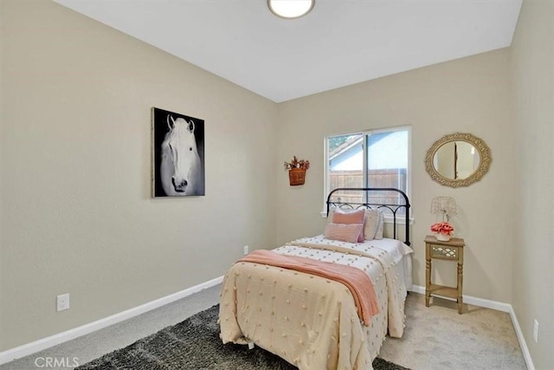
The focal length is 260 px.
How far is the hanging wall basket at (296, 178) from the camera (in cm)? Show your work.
Opposite edges: (297, 167), (297, 186)
Physical size ≈ 29.0 cm
Size in the image = 186 - 167 = 19 px
Depth = focal length * physical size / size in the image = 260 * 29.0 / 19 = 396.8 cm
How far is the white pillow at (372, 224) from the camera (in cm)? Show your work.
Opposite edges: (373, 208), (371, 240)
Physical size ≈ 37.8 cm
Size in the image = sqrt((373 - 371)^2 + (240 - 208)^2) = 32 px
Depth = focal length * physical size / size in the image = 260 * 37.8 / 32 = 307.1 cm
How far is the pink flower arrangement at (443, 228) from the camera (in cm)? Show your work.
Opposite edges: (431, 226), (453, 229)
Physical size ≈ 24.5 cm
Size in the image = sqrt((453 - 431)^2 + (229 - 226)^2) = 22 px
Depth = focal length * physical size / size in the image = 260 * 24.5 / 22 = 289.5 cm
